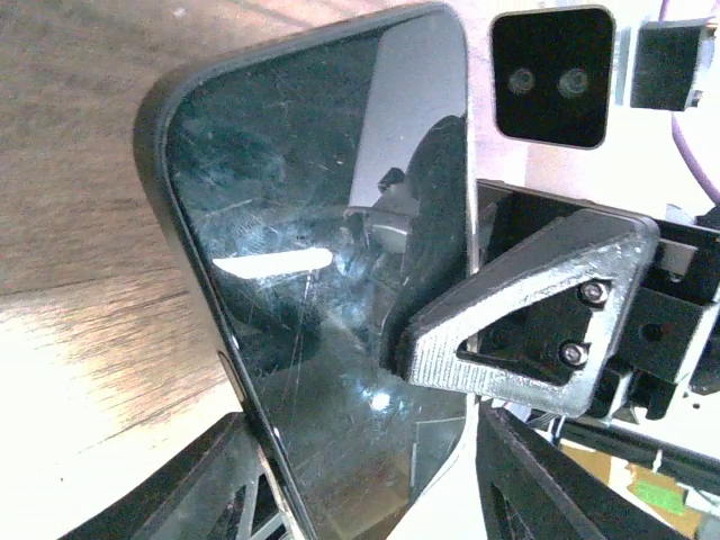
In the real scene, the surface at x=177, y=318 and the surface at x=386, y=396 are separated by 8 centimetres, point to point.
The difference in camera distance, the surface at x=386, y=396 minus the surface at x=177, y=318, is -4 centimetres.
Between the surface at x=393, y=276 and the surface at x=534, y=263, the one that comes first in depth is the surface at x=393, y=276.
